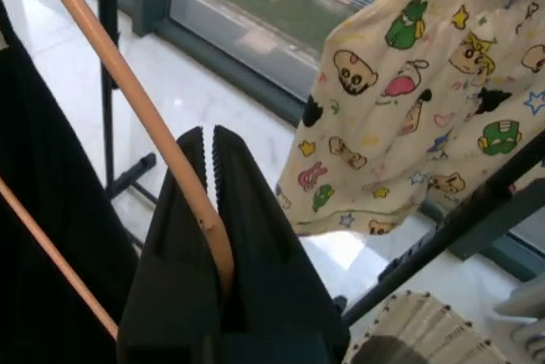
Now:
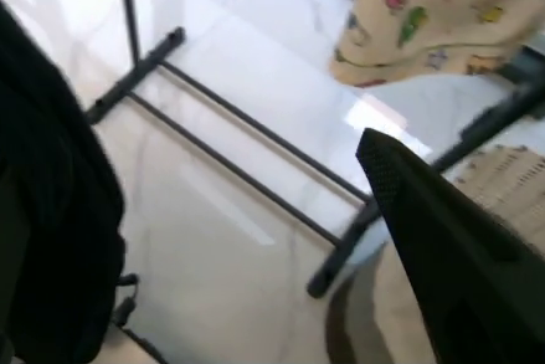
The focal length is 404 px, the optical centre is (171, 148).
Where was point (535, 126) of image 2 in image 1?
[460, 265]
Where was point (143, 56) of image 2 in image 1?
[116, 177]
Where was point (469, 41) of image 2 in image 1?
[369, 209]
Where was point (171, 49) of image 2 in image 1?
[143, 172]
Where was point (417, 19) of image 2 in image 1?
[327, 192]
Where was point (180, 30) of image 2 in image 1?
[152, 156]
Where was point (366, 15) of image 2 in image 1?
[287, 190]
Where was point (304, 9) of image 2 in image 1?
[262, 145]
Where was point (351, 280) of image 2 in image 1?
out of view
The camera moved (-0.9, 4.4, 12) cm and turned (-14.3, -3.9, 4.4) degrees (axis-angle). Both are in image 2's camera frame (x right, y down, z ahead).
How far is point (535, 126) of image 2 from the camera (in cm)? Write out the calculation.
Match in image 1: (460, 265)
Lens distortion: too large to triangulate
Estimated depth ≈ 108.2 cm
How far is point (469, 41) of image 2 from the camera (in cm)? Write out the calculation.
Match in image 1: (369, 209)
Lens distortion: too large to triangulate
Estimated depth ≈ 46.6 cm
